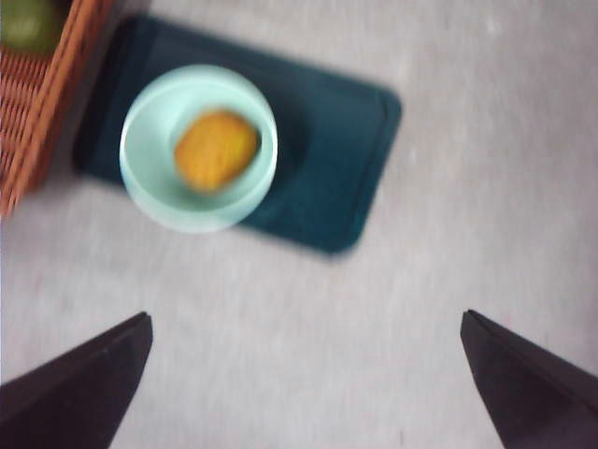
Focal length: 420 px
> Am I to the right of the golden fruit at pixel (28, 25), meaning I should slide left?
Yes.
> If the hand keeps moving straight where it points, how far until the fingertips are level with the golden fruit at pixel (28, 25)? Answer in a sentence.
Projected onto the approach axis, the distance from the fingertips to the golden fruit at pixel (28, 25) comes to 26.1 cm.
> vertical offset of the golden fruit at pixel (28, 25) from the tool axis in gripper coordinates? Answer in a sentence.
The up/down move of the end effector in its own frame that lines it up with the golden fruit at pixel (28, 25) is 9.8 cm up.
